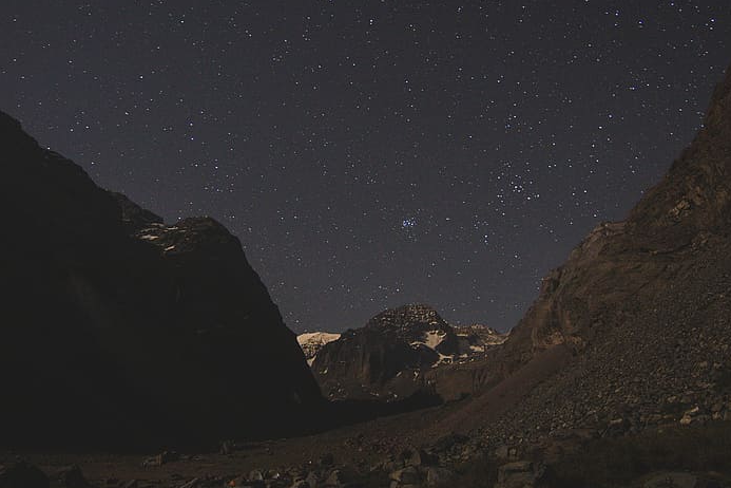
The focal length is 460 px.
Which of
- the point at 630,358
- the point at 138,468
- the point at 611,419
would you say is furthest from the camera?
the point at 138,468

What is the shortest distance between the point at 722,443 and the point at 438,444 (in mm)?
21250

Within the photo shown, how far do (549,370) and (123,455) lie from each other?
43.2 metres

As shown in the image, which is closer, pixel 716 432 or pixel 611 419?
pixel 716 432

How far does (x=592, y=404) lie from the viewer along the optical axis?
24252mm

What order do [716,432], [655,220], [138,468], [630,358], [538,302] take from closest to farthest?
[716,432] < [630,358] < [138,468] < [655,220] < [538,302]

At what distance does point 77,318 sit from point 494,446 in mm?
62385

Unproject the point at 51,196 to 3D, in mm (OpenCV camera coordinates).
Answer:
(-53260, -8045, 76210)

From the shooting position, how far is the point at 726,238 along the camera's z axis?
121 feet

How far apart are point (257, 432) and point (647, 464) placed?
2793 inches

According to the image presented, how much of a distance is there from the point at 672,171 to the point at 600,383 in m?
33.6

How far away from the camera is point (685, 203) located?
4362 centimetres

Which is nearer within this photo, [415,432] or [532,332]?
[415,432]

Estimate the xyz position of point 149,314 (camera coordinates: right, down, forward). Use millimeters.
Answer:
(-36716, 11776, 77352)

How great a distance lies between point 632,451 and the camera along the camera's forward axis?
499 inches

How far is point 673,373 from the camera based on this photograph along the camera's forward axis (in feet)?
71.8

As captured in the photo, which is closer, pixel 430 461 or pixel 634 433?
pixel 634 433

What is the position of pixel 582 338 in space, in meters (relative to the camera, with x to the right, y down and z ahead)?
(21.04, 9.07, 44.78)

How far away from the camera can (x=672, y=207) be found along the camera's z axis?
1771 inches

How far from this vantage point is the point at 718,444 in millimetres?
11853

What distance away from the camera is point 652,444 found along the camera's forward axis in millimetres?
13085

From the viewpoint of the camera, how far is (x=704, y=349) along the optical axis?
22317 mm

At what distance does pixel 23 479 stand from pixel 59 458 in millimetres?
24226
